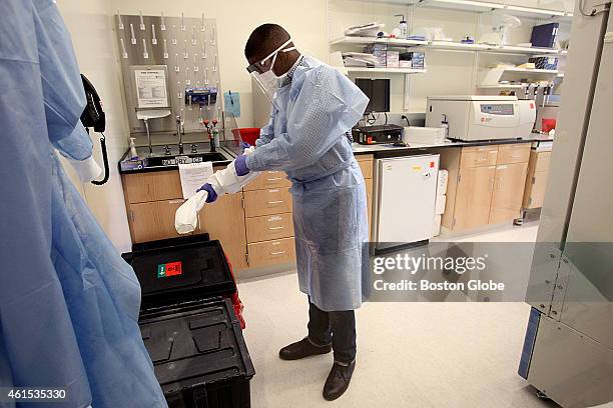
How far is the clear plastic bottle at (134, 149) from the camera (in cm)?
253.5
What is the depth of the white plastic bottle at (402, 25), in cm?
312.1
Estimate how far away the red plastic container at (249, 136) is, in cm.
272.9
